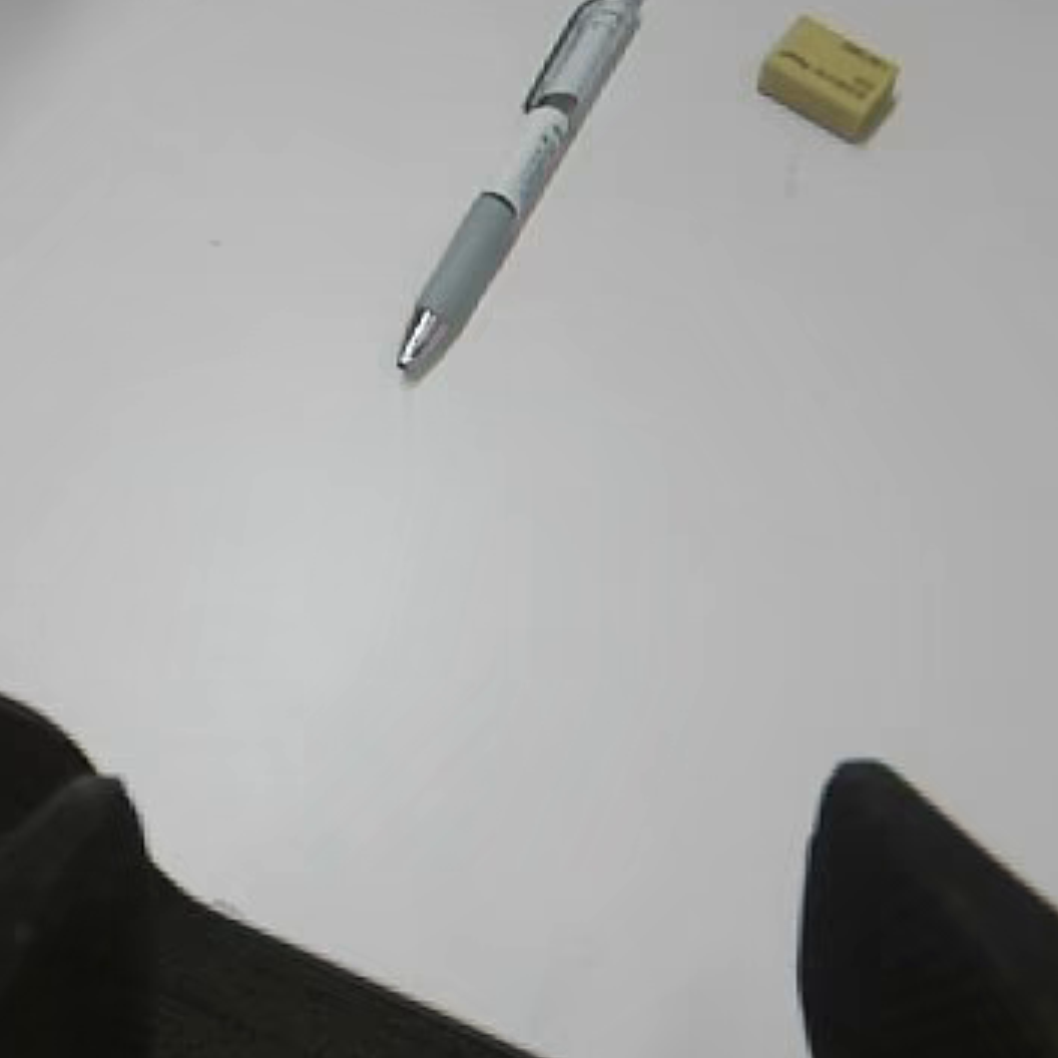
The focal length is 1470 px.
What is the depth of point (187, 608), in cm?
33.7
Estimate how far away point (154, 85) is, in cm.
40.0
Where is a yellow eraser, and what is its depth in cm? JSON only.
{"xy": [819, 73], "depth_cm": 39.5}
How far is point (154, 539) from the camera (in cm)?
34.4
